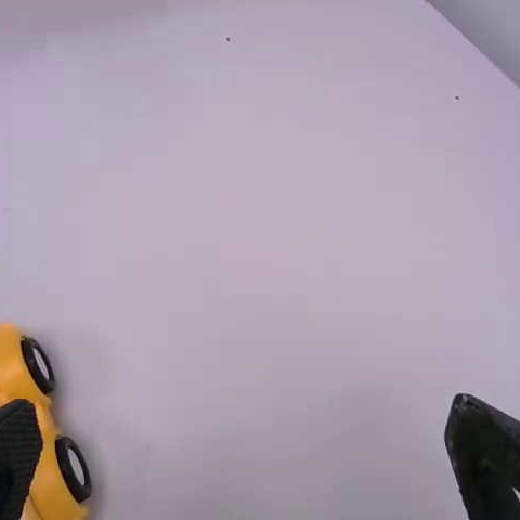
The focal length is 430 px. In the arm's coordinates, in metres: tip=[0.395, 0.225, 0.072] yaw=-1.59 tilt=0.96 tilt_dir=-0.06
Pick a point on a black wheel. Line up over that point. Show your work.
Black wheel: pixel (69, 457)
Going straight down, the gripper lands at: (228, 459)
Offset right in the image ≈ -0.065 m
Offset up in the image ≈ -0.001 m
Image right, in the arm's axes = (cos(yaw), sin(yaw)) = (cos(-1.59), sin(-1.59)) = (-0.019, -1.000)
Image up, in the arm's axes = (-sin(yaw), cos(yaw)) = (1.000, -0.019)
Move = offset right * image right + offset up * image up = -0.065 * (-0.019, -1.000) + (-0.001) * (1.000, -0.019) = (0.000, 0.065) m
Goal = tip + move = (0.395, 0.225) + (0.000, 0.065) = (0.395, 0.290) m
Distance to move = sqrt(0.000^2 + 0.065^2) = 0.065 m
Lined up to begin with (within 0.02 m)? 0.065 >= 0.02, so no
